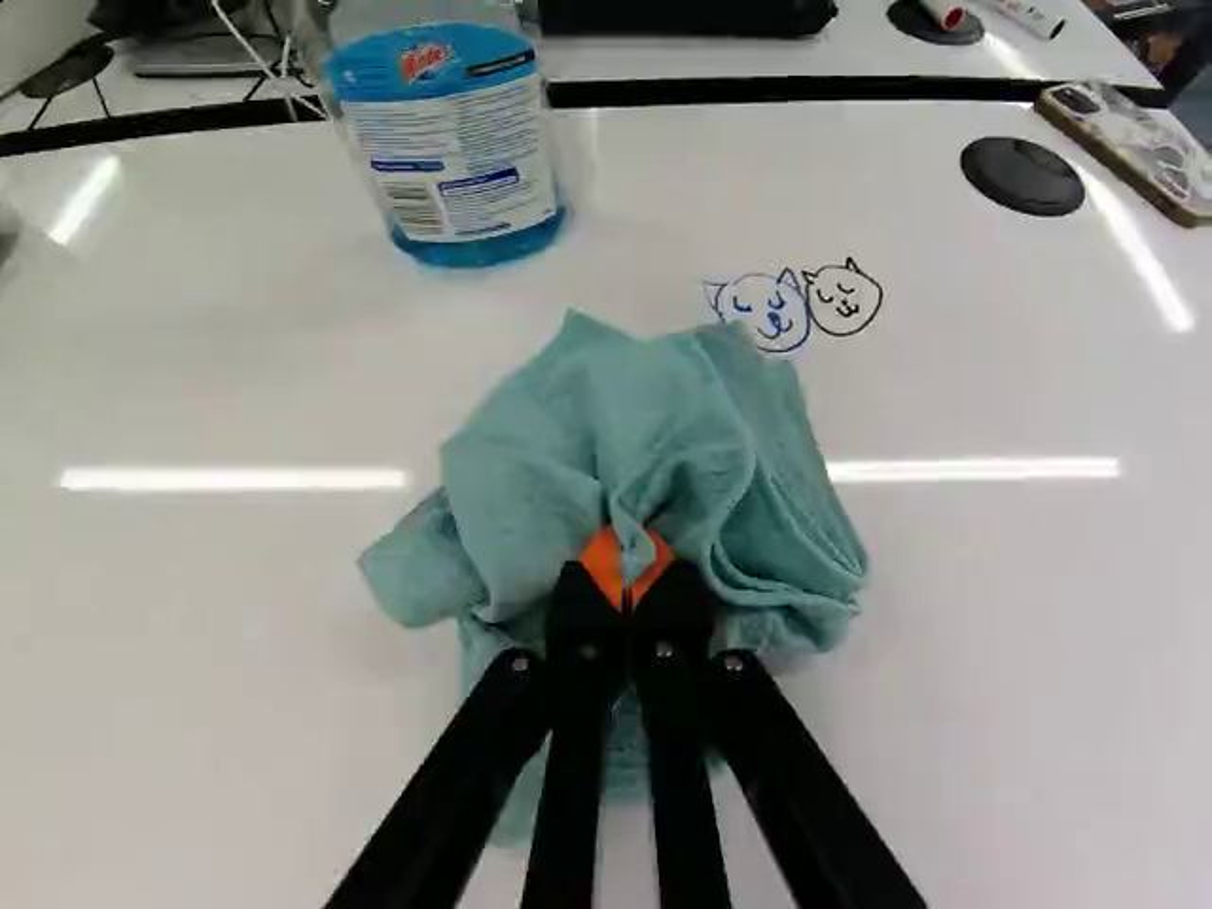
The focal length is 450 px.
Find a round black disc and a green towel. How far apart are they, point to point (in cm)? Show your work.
Round black disc: pixel (1019, 175), depth ≈ 32.4 cm
Green towel: pixel (678, 434), depth ≈ 14.9 cm
Offset in the image plane ≈ 34.2 cm
Depth offset = 32.4 - 14.9 = 17.5 cm
Distance = √(offset in the image plane² + depth offset²) = √(34.2² + 17.5²) = 38.4 cm
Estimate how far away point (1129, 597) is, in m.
0.205
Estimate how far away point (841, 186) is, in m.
0.321
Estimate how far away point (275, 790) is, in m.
0.175
